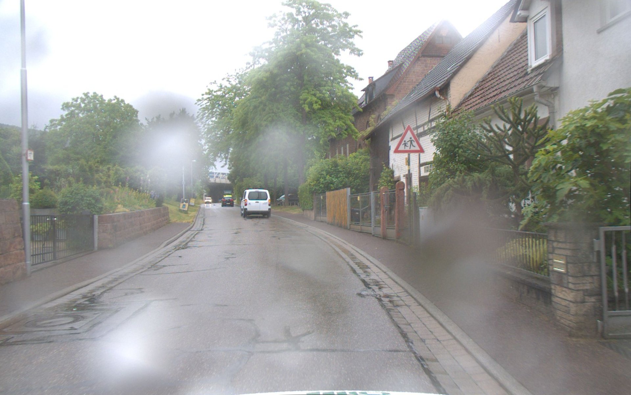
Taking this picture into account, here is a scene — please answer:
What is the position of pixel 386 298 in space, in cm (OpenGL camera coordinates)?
(97, -145, -772)

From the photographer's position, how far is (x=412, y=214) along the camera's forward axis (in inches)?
560

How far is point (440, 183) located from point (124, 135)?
2772 cm

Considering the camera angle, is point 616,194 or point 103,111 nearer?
point 616,194

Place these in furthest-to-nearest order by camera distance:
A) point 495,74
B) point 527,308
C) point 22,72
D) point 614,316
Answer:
point 495,74
point 22,72
point 527,308
point 614,316

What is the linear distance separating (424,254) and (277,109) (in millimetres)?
29178

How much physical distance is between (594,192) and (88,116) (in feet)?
238

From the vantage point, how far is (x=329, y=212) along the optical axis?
26451mm

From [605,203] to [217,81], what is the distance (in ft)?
210

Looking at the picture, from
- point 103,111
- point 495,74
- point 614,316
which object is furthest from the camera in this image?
point 103,111

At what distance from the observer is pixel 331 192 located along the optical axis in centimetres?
2582

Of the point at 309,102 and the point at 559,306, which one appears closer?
the point at 559,306

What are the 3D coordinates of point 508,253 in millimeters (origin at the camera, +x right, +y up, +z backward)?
(2917, -874, -8228)

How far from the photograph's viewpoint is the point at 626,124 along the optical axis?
20.0ft

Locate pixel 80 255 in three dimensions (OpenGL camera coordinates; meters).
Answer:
(-6.31, -1.53, -13.91)

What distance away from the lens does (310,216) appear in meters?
32.1

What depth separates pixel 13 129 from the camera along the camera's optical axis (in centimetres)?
2721

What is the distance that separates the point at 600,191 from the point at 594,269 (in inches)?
42.4

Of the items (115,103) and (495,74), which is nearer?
(495,74)

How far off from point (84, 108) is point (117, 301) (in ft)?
225

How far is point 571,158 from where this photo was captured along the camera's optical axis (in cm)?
615

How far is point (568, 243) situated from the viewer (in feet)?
18.2

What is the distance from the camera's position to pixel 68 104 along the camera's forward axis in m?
69.7
